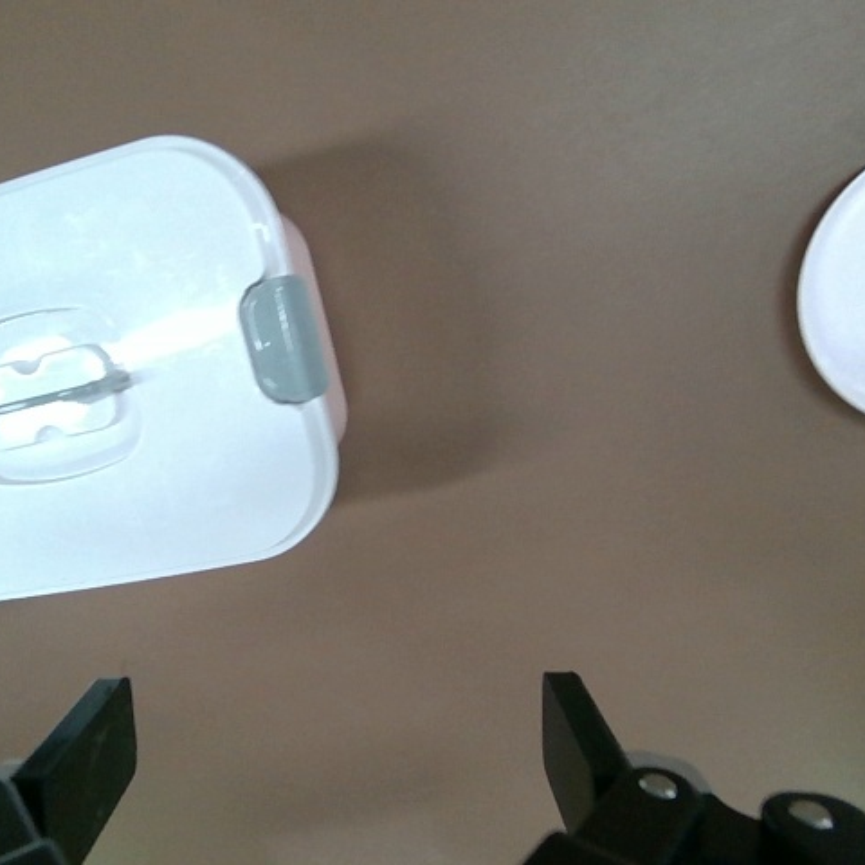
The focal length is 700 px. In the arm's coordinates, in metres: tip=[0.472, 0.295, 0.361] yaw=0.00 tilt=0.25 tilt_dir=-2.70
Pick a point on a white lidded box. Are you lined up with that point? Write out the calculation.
White lidded box: pixel (72, 433)
Spot straight below the gripper: (475, 408)
Offset right in the image ≈ -0.222 m
Offset up in the image ≈ 0.007 m, ignoring height (the point only appears below the landing spot because of the viewpoint)
Image right, in the arm's axes = (cos(yaw), sin(yaw)) = (cos(0.00), sin(0.00)) = (1.000, 0.000)
Image up, in the arm's axes = (-sin(yaw), cos(yaw)) = (0.000, 1.000)
Move = offset right × image right + offset up × image up = -0.222 × (1.000, 0.000) + 0.007 × (0.000, 1.000) = (-0.222, 0.007) m
Goal = tip + move = (0.472, 0.295) + (-0.222, 0.007) = (0.250, 0.302) m
Distance to move = √((-0.222)² + 0.007²) = 0.222 m
Lined up (within 0.02 m)? 0.222 ≥ 0.02, so no
